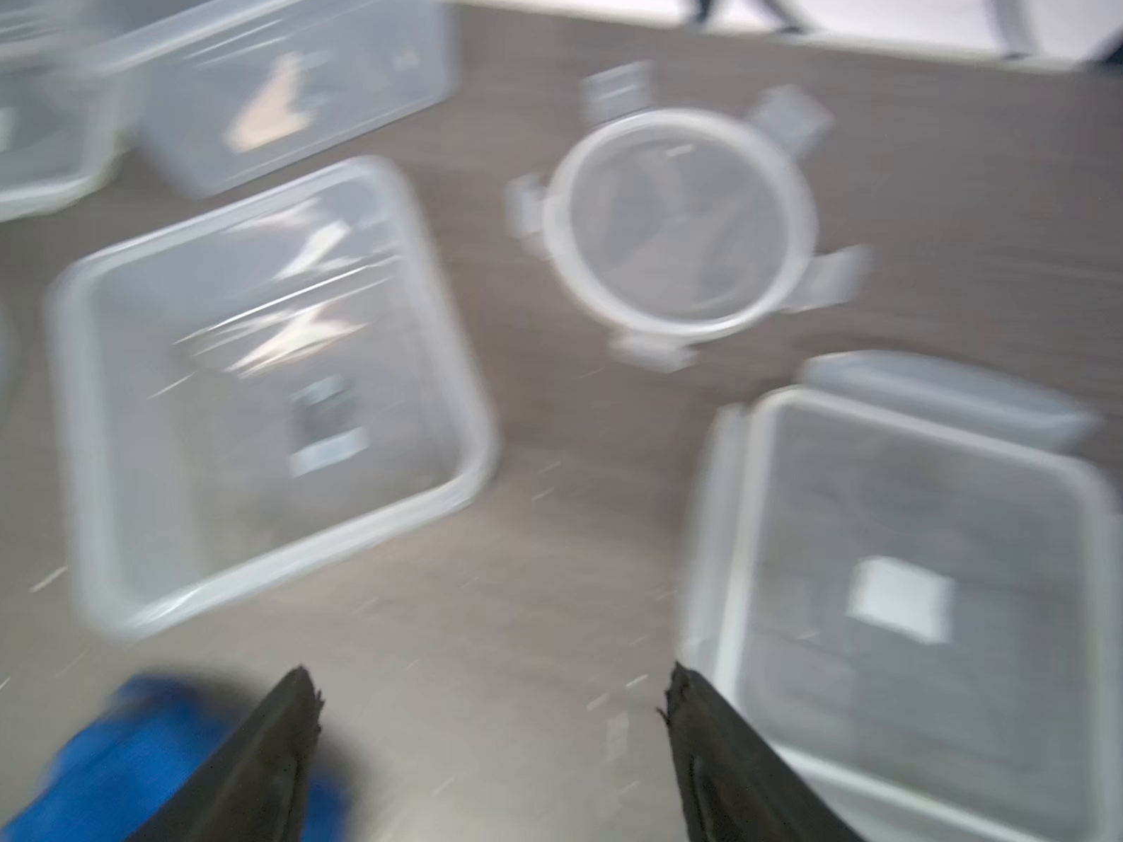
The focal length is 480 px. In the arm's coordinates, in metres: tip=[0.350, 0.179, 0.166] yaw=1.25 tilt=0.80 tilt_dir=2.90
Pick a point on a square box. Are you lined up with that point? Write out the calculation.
Square box: at (262, 390)
Going straight down, the gripper lands at: (542, 637)
Error right in the image ≈ -0.168 m
Error up in the image ≈ 0.129 m
Image right, in the arm's axes = (cos(yaw), sin(yaw)) = (cos(1.25), sin(1.25)) = (0.315, 0.949)
Image up, in the arm's axes = (-sin(yaw), cos(yaw)) = (-0.949, 0.315)
Move = error right × image right + error up × image up = -0.168 × (0.315, 0.949) + 0.129 × (-0.949, 0.315) = (-0.175, -0.119) m
Goal = tip + move = (0.350, 0.179) + (-0.175, -0.119) = (0.175, 0.060) m
Distance to move = √((-0.175)² + (-0.119)²) = 0.212 m
Lined up (within 0.02 m)? 0.212 ≥ 0.02, so no
